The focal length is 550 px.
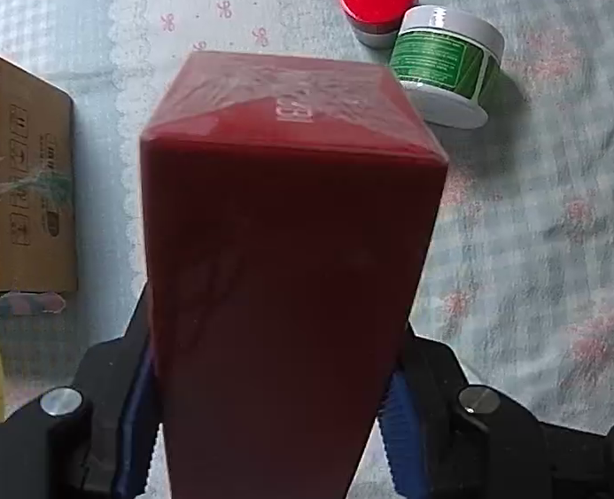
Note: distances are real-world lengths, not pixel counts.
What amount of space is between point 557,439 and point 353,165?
0.181 ft

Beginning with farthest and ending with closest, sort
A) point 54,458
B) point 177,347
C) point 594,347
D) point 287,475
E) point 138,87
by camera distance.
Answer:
point 138,87 → point 594,347 → point 287,475 → point 177,347 → point 54,458

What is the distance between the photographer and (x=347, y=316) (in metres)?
0.09

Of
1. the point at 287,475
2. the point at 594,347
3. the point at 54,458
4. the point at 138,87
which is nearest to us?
the point at 54,458

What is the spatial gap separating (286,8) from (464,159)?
17.4 cm

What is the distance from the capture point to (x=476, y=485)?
0.07m

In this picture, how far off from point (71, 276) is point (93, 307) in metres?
0.03

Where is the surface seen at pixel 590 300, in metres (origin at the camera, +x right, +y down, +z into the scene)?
(0.183, 0.039, 0.318)

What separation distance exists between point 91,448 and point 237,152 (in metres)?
0.05

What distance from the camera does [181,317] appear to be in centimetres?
8.5

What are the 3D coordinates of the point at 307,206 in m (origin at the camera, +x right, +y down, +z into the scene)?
(0.000, -0.006, 0.074)

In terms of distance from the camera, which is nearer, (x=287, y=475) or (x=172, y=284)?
(x=172, y=284)

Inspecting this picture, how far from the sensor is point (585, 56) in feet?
1.06

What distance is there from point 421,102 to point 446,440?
10.33 inches

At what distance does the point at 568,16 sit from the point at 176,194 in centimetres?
36.2

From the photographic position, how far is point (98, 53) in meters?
0.41

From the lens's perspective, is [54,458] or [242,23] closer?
[54,458]

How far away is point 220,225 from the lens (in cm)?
7.5

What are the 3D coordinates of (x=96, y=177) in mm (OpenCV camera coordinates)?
(-168, -54, 408)

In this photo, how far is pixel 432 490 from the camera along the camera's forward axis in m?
0.07

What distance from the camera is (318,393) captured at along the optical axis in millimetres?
95

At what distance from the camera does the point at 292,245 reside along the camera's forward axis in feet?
0.25

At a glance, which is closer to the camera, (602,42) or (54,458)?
(54,458)
